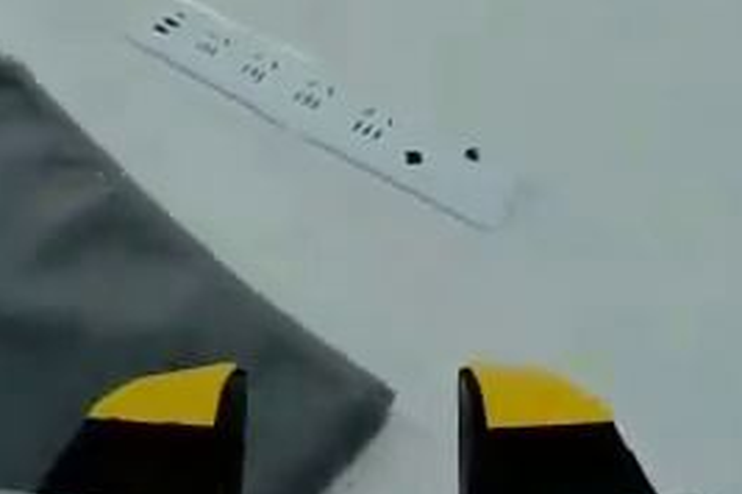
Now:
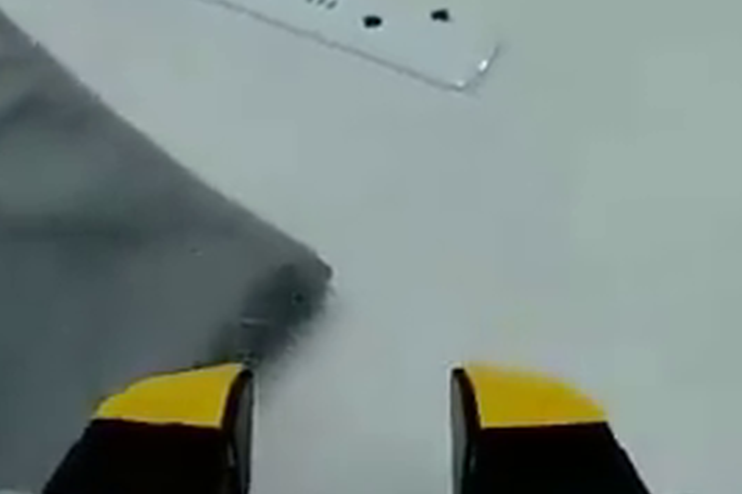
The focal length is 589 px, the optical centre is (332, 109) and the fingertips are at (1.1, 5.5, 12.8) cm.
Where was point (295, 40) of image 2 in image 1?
[345, 168]
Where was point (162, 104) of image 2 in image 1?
[228, 226]
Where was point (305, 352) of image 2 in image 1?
[357, 471]
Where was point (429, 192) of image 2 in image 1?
[465, 329]
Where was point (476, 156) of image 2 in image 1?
[502, 296]
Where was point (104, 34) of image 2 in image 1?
[160, 140]
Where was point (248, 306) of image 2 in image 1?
[319, 444]
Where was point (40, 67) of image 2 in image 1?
[98, 168]
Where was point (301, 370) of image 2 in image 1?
[351, 489]
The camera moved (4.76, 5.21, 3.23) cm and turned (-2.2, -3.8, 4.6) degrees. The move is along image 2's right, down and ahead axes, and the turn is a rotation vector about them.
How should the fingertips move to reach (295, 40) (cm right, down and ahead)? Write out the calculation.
In image 1: (345, 168)
Lens distortion: small
Without the rotation = (345, 168) rotated by (2.2, 3.8, -4.6) degrees = (388, 143)
Shift in y = 143 - 40 = 103 px
Pixels from centre = 143 - 109 = 34 px
Depth = (focal length * move down - pixels from centre * move ahead) / shift = (589 * 5.21 - 34 * 3.23) / 103 = (3068.69 - 109.82) / 103 = 2958.87 / 103 = 28.7 cm
Right of the camera = (x - centre x) * depth / focal length = (295 - 332) * 28.7 / 589 = -1.8 cm
Down from the camera = (y - centre y) * depth / focal length = (40 - 109) * 28.7 / 589 = -3.4 cm
Offset = (right, down, depth) - fingertips = (-1.8, -3.4, 28.7) - (1.1, 5.5, 12.8) = (-2.9, -8.9, 15.9) cm
Would closing now pinch that exact spot? no
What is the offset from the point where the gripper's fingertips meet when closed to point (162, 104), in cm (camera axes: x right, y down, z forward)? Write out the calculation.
In image 1: (228, 226)
Lens distortion: small
Without the rotation = (228, 226) rotated by (2.2, 3.8, -4.6) degrees = (277, 208)
Shift in x = 277 - 162 = 115 px
Pixels from centre = 277 - 332 = -55 px
Depth = (focal length * move right - pixels from centre * move ahead) / shift = (589 * 4.76 - (-55) * 3.23) / 115 = (2803.64 - (-177.65)) / 115 = 2981.29 / 115 = 25.9 cm
Right of the camera ≈ -7.7 cm
Down from the camera ≈ -0.3 cm
Offset = (right, down, depth) - fingertips = (-7.7, -0.3, 25.9) - (1.1, 5.5, 12.8) = (-8.8, -5.8, 13.1) cm
Would closing now pinch that exact spot? no
